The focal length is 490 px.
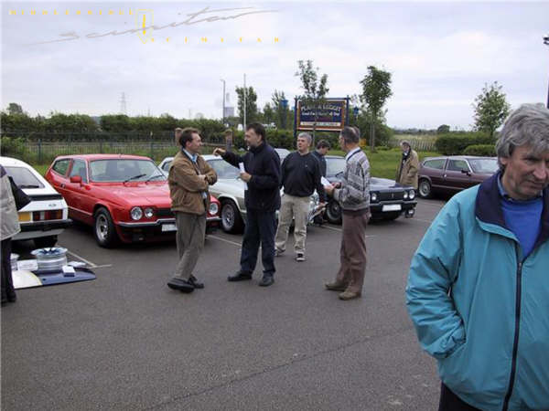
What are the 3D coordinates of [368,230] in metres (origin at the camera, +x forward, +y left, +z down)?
(10.51, -2.02, 0.54)

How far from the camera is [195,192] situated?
230 inches

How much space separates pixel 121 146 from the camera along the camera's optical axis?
27.3 meters

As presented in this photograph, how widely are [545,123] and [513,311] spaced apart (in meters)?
0.73

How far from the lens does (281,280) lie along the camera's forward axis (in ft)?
21.3

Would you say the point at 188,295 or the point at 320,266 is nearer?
the point at 188,295

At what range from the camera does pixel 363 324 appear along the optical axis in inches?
195

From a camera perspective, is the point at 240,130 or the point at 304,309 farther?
the point at 240,130

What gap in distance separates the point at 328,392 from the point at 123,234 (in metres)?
5.11

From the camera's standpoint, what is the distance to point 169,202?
315 inches

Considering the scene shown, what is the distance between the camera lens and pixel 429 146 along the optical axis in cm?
4372

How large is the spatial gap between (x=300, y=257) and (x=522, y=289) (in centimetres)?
585

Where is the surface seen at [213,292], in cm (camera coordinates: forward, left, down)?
(591, 74, 106)

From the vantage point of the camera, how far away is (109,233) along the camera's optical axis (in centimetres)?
788

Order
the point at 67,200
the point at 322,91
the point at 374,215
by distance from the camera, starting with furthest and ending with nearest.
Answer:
1. the point at 322,91
2. the point at 374,215
3. the point at 67,200

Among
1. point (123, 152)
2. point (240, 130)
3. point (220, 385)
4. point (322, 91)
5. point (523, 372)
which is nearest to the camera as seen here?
point (523, 372)

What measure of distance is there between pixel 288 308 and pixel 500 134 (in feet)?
12.3

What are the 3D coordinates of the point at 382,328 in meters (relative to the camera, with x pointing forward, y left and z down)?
(4.87, -1.08, 1.23)

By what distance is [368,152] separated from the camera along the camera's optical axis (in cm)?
3378

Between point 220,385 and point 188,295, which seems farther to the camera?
point 188,295

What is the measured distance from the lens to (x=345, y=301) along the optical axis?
18.6 ft

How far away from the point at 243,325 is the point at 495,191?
11.1 feet

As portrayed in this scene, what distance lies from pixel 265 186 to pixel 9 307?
10.3 feet
